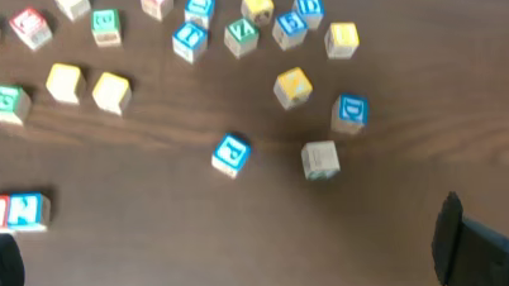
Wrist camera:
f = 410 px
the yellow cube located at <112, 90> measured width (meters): 0.039
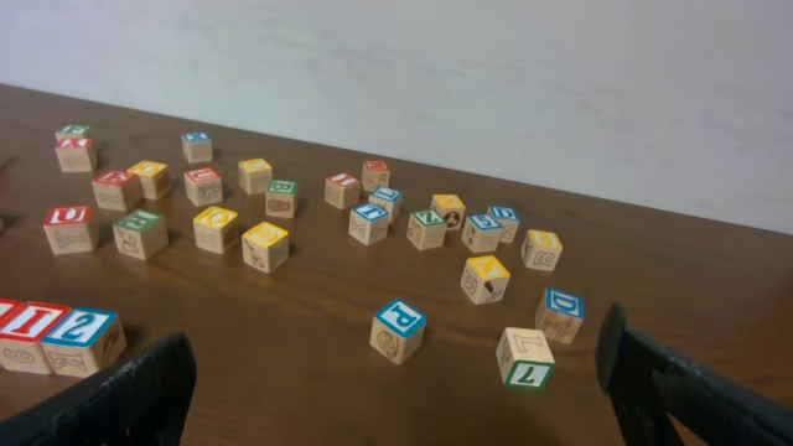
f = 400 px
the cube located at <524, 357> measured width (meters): 0.041
